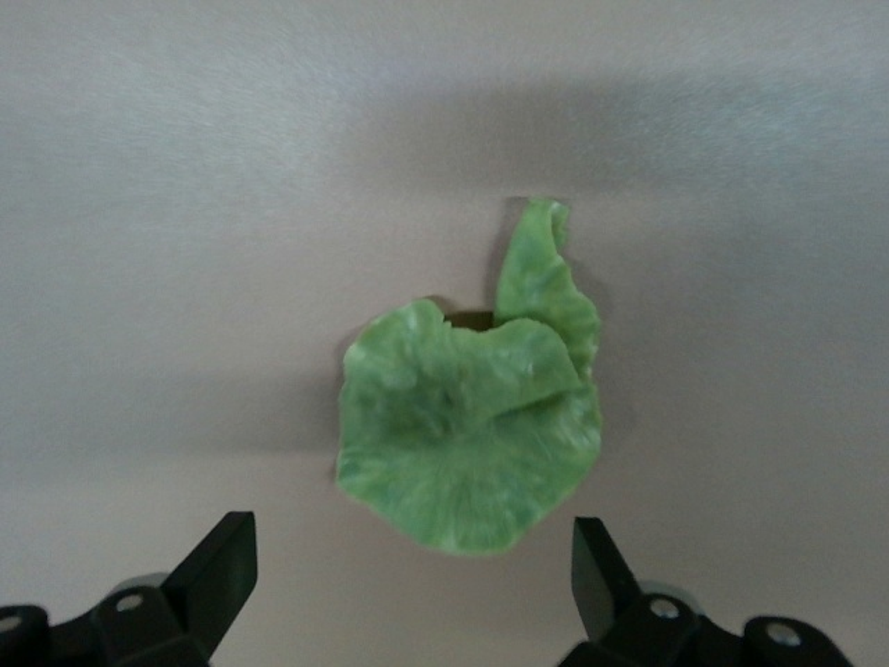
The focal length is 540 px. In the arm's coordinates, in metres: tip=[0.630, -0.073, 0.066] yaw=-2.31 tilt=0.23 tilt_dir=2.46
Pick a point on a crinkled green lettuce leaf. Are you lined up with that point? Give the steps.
Crinkled green lettuce leaf: pixel (470, 427)
Spot straight below the gripper: (421, 441)
Offset right in the picture ~ 0.021 m
Offset up in the picture ~ 0.007 m
Picture right, in the arm's axes = (cos(yaw), sin(yaw)) = (cos(-2.31), sin(-2.31)) = (-0.674, -0.739)
Picture up, in the arm's axes = (-sin(yaw), cos(yaw)) = (0.739, -0.674)
Move = offset right * picture right + offset up * picture up = 0.021 * (-0.674, -0.739) + 0.007 * (0.739, -0.674) = (-0.009, -0.020) m
Target = tip + move = (0.630, -0.073) + (-0.009, -0.020) = (0.621, -0.093) m
Length of the move = sqrt((-0.009)**2 + (-0.020)**2) = 0.022 m
Lined up (within 0.02 m)? 0.022 >= 0.02, so no
